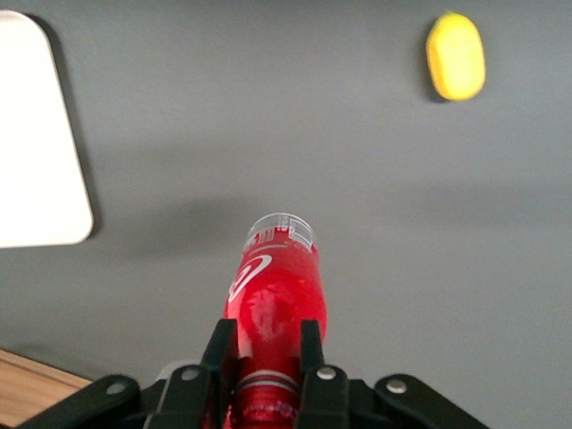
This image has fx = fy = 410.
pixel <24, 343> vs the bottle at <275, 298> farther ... pixel <24, 343>
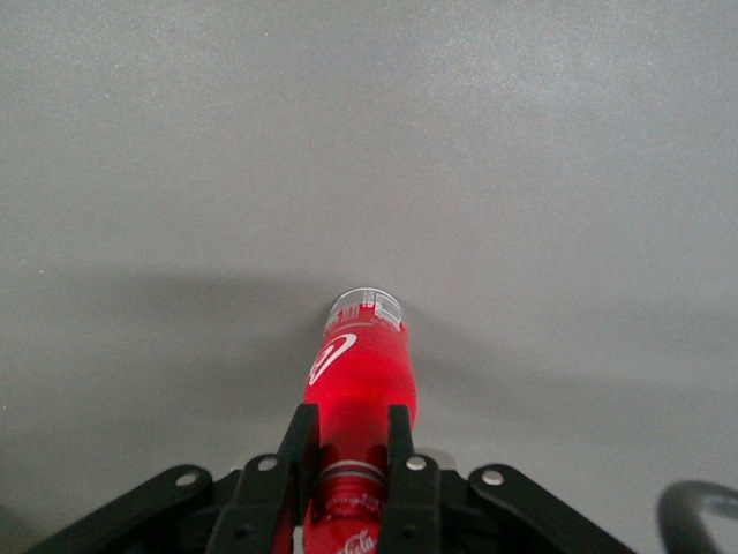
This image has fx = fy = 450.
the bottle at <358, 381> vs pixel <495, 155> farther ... pixel <495, 155>
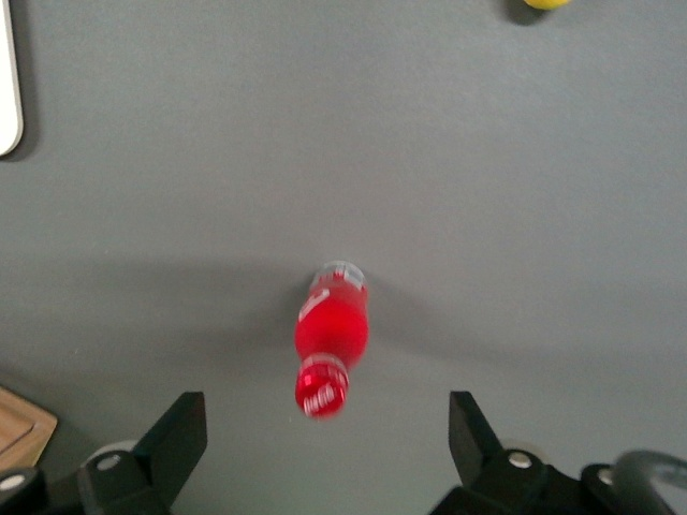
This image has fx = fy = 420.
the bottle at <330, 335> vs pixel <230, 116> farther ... pixel <230, 116>
